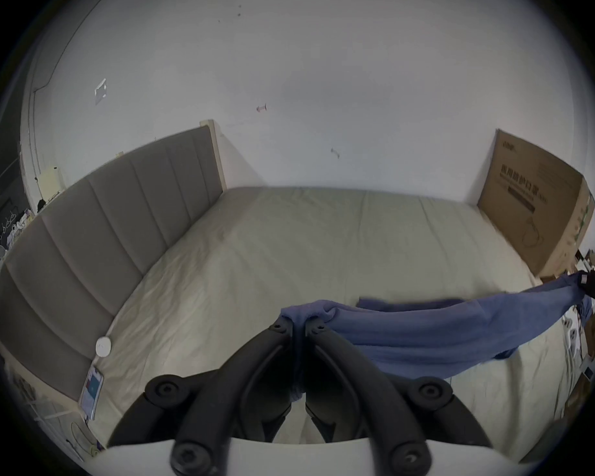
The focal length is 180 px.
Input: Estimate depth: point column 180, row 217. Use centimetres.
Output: 61.4
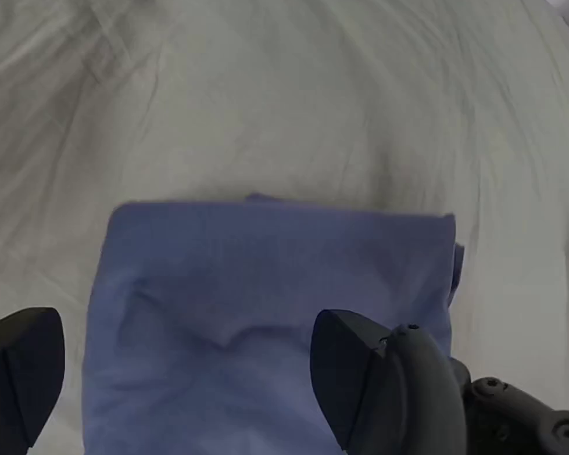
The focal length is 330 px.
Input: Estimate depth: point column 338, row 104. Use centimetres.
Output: 26.7
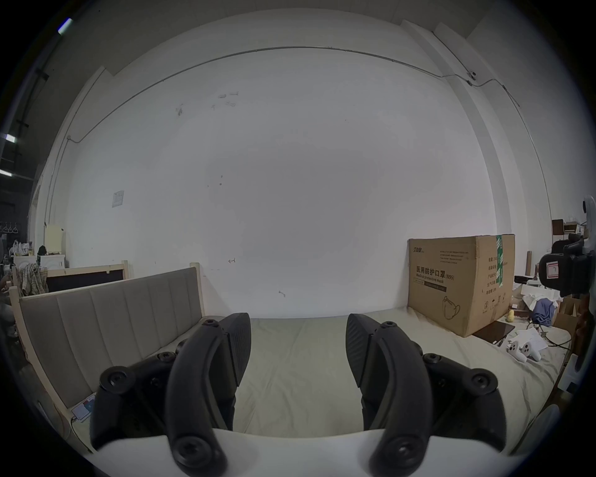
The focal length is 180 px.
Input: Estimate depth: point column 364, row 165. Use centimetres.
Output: 115.8
